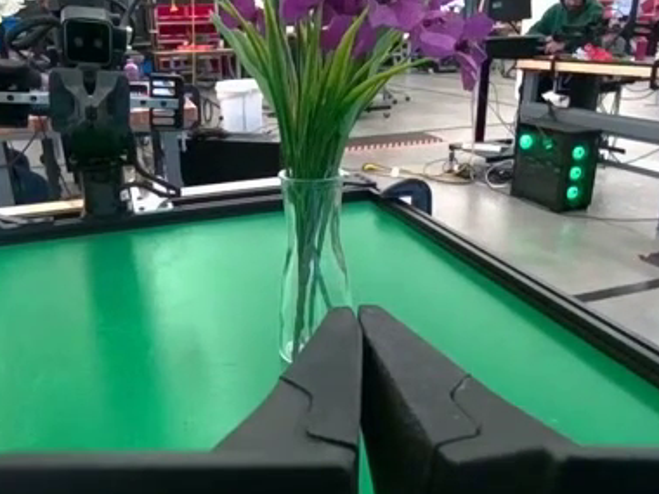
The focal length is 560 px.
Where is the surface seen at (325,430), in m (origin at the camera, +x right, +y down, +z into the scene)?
(-0.001, 0.020, 0.062)

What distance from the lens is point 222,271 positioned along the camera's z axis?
1.930ft

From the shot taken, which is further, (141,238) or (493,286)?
(141,238)

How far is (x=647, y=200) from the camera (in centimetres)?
387.2

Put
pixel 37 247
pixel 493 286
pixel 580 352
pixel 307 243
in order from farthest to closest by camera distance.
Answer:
pixel 37 247
pixel 493 286
pixel 580 352
pixel 307 243

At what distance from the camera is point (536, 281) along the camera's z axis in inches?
20.78

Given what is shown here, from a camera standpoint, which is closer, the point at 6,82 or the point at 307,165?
the point at 307,165

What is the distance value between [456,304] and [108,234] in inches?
17.45

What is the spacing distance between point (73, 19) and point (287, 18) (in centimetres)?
30.3

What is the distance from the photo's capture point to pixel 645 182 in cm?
409.5

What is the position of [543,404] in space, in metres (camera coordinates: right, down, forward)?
(0.140, 0.103, 0.377)

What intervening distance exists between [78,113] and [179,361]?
26.6 centimetres

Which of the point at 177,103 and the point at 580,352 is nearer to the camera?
the point at 580,352

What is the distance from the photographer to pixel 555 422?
360mm

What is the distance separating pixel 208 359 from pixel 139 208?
0.39 meters

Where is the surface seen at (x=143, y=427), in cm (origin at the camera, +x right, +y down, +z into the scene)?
(-11.9, 11.5, 35.0)

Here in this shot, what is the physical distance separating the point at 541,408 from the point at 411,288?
0.19 metres

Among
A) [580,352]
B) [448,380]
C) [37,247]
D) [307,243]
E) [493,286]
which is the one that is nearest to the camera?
[448,380]

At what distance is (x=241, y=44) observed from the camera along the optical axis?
1.136 ft

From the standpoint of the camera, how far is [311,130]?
0.35m

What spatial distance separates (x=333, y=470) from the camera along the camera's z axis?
3.6 centimetres

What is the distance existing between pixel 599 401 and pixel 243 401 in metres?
0.23

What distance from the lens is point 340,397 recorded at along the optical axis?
7.0cm
